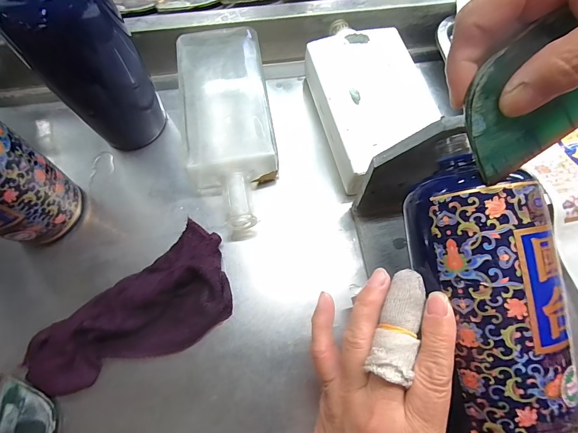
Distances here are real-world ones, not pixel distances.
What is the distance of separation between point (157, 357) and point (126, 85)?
0.253 m

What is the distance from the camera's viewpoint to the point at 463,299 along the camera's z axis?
0.188 metres

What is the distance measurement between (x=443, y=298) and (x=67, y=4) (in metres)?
0.328

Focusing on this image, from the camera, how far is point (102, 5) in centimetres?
25.3

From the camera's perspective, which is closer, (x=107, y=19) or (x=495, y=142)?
(x=495, y=142)

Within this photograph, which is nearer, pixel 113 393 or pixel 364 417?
pixel 364 417

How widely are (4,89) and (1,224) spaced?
27.7 cm

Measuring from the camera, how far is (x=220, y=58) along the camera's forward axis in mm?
347

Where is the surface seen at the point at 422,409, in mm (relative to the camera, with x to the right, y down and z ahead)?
(72, 104, 176)

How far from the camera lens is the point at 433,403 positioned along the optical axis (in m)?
0.174

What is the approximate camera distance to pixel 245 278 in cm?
31.2

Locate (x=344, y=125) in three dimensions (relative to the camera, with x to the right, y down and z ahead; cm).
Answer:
(5.4, -8.9, 31.7)

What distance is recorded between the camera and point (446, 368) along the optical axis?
0.180 meters

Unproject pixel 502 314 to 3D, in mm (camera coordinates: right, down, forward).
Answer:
(117, 54, 179)

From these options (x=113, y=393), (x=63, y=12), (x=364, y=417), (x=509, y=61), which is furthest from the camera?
(x=113, y=393)

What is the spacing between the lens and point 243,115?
32.5 cm

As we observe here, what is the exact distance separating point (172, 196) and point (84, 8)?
173 millimetres

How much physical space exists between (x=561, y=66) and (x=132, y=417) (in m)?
0.367

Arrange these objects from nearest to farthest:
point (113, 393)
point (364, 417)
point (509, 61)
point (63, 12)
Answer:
point (509, 61), point (364, 417), point (63, 12), point (113, 393)

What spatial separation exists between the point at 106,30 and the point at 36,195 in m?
0.149

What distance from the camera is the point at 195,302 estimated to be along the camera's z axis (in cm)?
28.6

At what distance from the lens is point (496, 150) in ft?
0.587

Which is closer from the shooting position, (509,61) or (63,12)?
(509,61)
